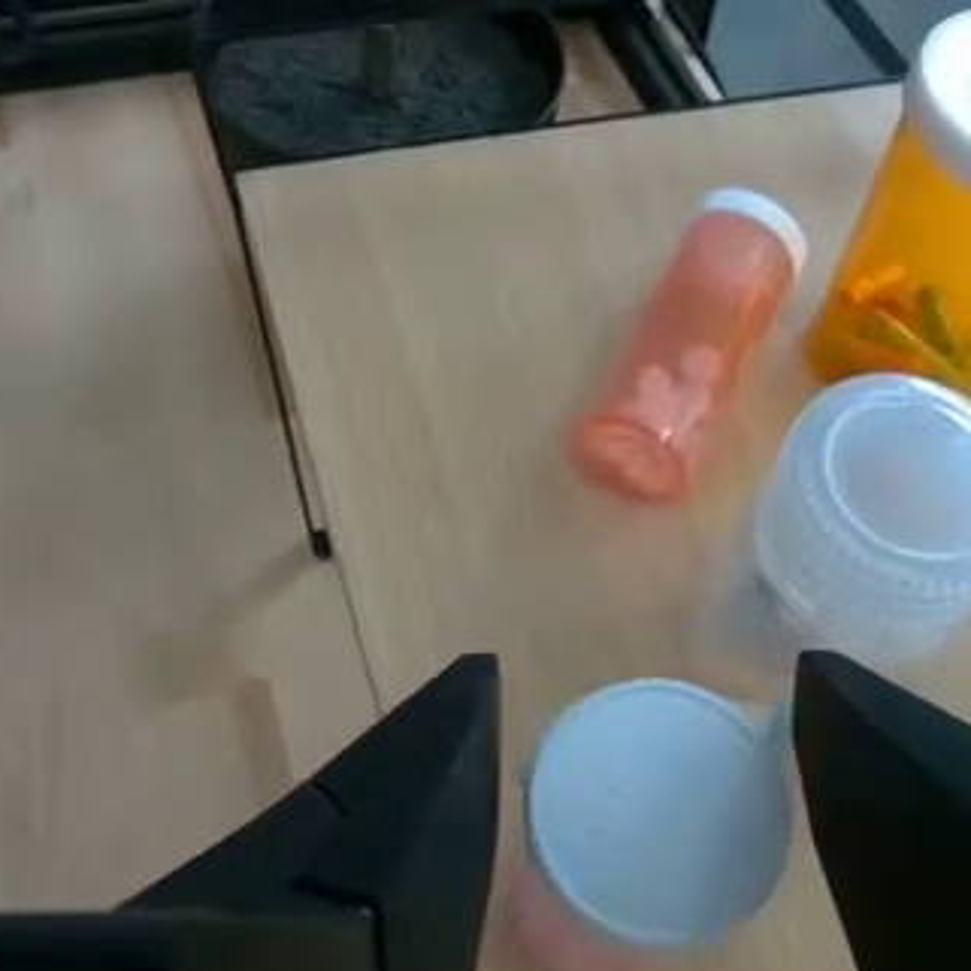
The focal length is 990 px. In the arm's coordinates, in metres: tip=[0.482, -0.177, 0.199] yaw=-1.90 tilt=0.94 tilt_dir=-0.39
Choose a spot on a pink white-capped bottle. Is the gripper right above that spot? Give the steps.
Pink white-capped bottle: pixel (651, 842)
Spot straight below the gripper: (672, 702)
Error right in the picture ~ -0.004 m
Error up in the picture ~ -0.018 m
Picture right, in the arm's axes = (cos(yaw), sin(yaw)) = (cos(-1.90), sin(-1.90)) = (-0.323, -0.946)
Picture up, in the arm's axes = (-sin(yaw), cos(yaw)) = (0.946, -0.323)
Move = error right * picture right + error up * picture up = -0.004 * (-0.323, -0.946) + (-0.018) * (0.946, -0.323) = (-0.016, 0.010) m
Target = tip + move = (0.482, -0.177) + (-0.016, 0.010) = (0.466, -0.167) m
Distance to move = sqrt((-0.016)**2 + 0.010**2) = 0.019 m
Lined up (within 0.02 m)? 0.019 < 0.02, so yes
